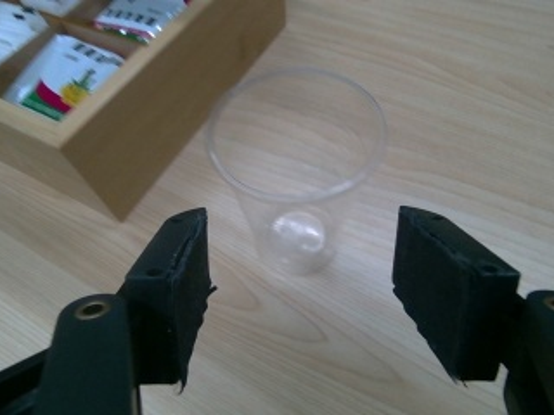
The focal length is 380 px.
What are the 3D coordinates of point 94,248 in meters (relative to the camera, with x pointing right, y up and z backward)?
(-0.113, -0.025, -0.231)

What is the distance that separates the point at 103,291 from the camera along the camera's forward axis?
0.219 metres

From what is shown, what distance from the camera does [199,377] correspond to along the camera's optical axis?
0.620 ft

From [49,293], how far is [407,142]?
9.70 inches

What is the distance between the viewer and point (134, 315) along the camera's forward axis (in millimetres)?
69

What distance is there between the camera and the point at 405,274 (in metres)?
0.093

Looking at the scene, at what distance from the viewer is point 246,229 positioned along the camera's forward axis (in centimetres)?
23.2

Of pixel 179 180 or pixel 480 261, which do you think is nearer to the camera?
pixel 480 261

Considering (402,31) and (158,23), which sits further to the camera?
(402,31)

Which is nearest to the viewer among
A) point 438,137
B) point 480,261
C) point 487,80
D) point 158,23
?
point 480,261

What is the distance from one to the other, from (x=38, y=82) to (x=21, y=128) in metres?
0.052

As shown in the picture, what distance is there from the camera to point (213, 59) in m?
0.259

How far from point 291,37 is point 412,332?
25.7 centimetres

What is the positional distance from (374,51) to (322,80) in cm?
17.8

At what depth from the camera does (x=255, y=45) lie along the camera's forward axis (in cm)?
30.2

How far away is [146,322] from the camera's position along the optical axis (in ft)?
0.228

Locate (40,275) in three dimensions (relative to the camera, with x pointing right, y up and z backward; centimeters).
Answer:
(-14.3, -4.1, -22.3)

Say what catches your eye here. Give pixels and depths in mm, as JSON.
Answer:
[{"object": "cup", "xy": [296, 163], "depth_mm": 256}]
